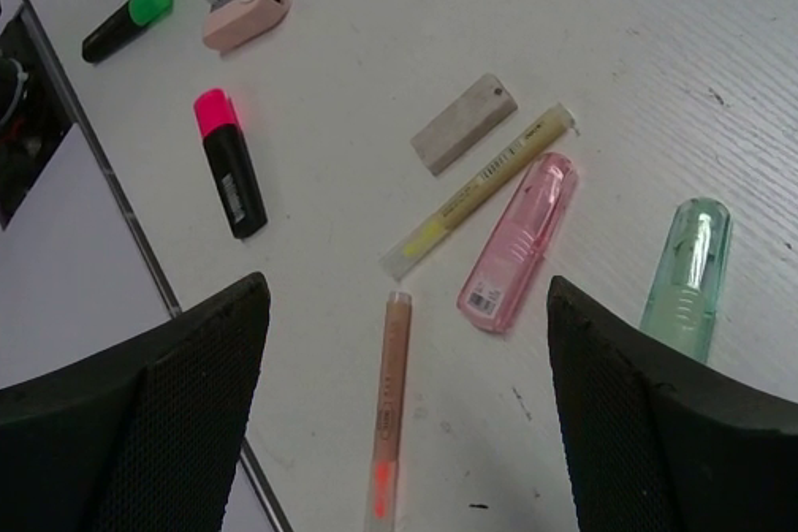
Q: Are the gripper fingertips closer than 8.6 centimetres to the pinkish pencil?
A: No
Q: tool tip to the grey eraser, distance please
Answer in centimeters. A rough figure will do. Write numbers in words.
A: Seventeen centimetres
